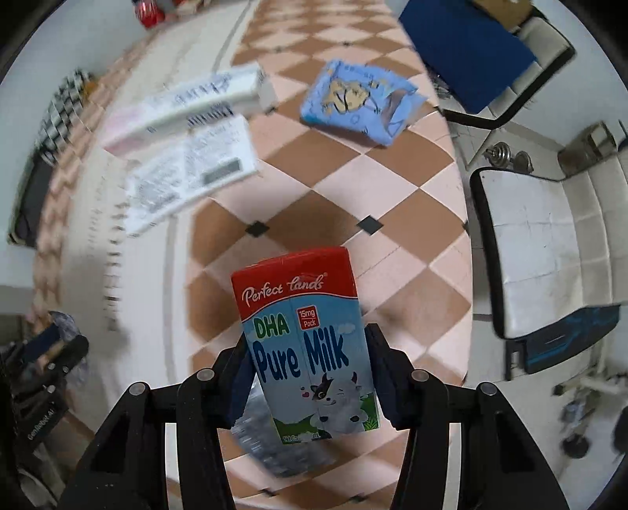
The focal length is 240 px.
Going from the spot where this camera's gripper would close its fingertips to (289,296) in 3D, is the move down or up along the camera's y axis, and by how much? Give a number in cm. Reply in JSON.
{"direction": "up", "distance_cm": 2.5}

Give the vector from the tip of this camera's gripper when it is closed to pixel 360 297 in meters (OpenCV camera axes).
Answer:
(0.031, -0.016, 0.031)

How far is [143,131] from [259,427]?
29.6cm

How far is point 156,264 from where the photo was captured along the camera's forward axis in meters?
0.18

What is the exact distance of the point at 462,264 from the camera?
0.506 ft

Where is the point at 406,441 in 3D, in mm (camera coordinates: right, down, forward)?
(73, 136, 142)

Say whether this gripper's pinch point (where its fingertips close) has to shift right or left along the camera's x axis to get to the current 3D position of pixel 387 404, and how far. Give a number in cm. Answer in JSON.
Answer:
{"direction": "right", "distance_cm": 2.6}

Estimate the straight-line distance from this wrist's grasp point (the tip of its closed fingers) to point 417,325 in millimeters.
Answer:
76

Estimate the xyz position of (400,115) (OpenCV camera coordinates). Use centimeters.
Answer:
(7.1, -12.1, 15.8)

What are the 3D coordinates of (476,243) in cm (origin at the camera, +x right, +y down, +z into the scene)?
(69.9, -10.0, 85.6)

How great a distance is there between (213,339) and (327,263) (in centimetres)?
12.5

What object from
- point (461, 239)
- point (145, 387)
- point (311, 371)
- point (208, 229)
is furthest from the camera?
point (208, 229)

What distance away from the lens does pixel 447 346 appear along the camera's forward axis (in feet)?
0.49

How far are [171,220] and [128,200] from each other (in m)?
0.08

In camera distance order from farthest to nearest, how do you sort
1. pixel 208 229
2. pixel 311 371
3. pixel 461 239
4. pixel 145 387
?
pixel 208 229
pixel 461 239
pixel 311 371
pixel 145 387

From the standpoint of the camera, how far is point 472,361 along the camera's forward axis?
802mm

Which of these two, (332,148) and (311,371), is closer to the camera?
(311,371)

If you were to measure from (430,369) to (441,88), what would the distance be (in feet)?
2.50

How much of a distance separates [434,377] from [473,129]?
1.44m

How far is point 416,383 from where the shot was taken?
7.1 cm

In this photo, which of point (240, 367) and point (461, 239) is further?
point (461, 239)

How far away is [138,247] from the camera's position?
18.7 centimetres

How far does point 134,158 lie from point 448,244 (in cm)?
32.8

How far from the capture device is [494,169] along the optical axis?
0.47m

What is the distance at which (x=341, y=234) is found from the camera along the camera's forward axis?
0.548ft

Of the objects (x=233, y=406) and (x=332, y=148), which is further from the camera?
(x=332, y=148)

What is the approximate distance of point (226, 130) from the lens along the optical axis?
184 millimetres
